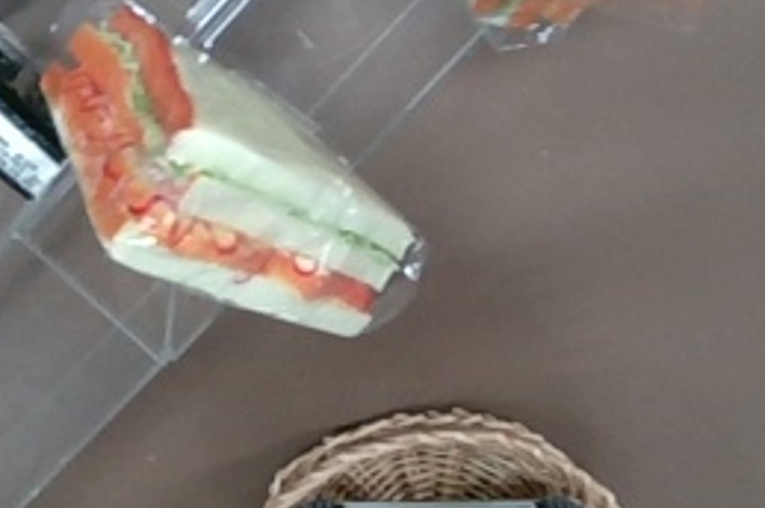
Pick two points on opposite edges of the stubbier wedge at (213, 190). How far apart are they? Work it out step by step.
Actual span ≈ 14.9 cm
Edge pixels: (43, 76), (379, 301)
Apparent span = sqrt((379 - 43)^2 + (301 - 76)^2) = 404 px
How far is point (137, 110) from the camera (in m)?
0.352
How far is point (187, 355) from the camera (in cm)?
60.7
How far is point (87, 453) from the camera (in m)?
0.621
